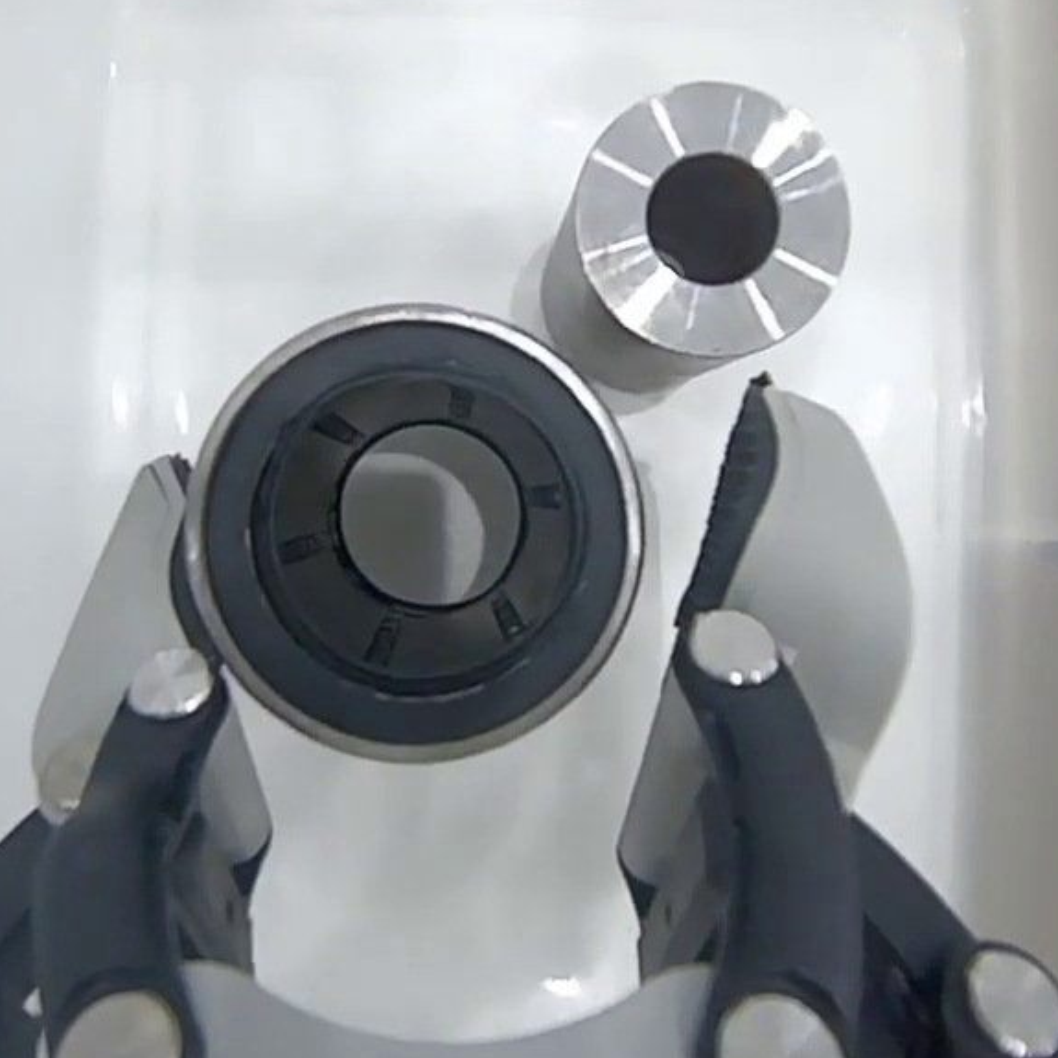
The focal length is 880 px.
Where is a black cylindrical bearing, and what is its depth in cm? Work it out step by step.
Pixel: (387, 676)
Endpoints: (254, 373), (575, 695)
Apparent size = √((575 - 254)² + (695 - 373)²) = 455 px
Physical size ≈ 5.1 cm
Depth = focal length × physical size / apparent size = 880 × 5.1 / 455 = 9.9 cm
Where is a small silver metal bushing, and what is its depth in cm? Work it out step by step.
Pixel: (707, 225)
Endpoints: (572, 196), (828, 295)
Apparent size = √((828 - 572)² + (295 - 196)²) = 274 px
Physical size ≈ 3.7 cm
Depth = focal length × physical size / apparent size = 880 × 3.7 / 274 = 11.9 cm
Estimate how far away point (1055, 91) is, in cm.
15.3
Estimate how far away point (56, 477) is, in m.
0.163
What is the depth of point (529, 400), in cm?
10.0
